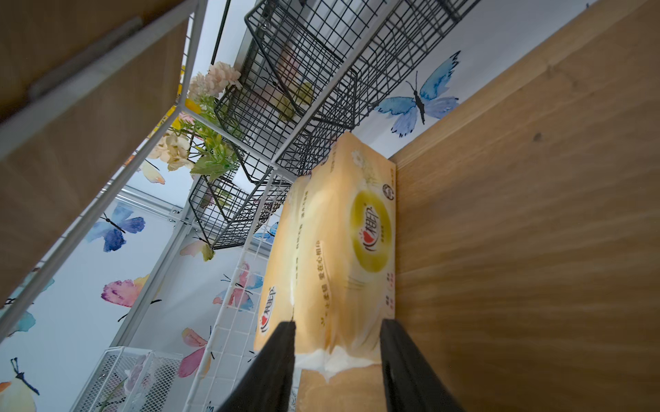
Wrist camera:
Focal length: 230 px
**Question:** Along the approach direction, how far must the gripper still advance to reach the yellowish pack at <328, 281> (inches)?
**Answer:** about 0.9 inches

